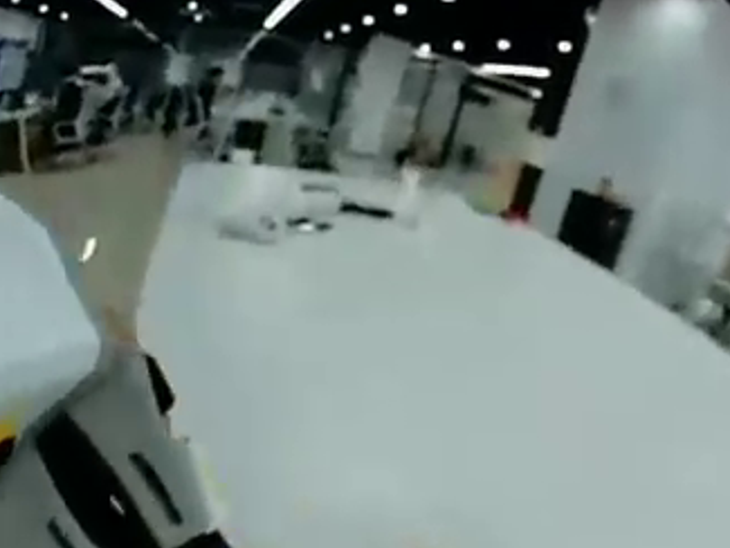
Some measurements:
What's the camera's distance to pixel (484, 279)?
=> The z-distance from the camera to pixel (484, 279) is 30.6 in.
Quick one: how much further out is the white pillar at pixel (674, 120) than pixel (261, 468)?
=> How much farther the white pillar at pixel (674, 120) is than pixel (261, 468) from the camera: 65.5 in.
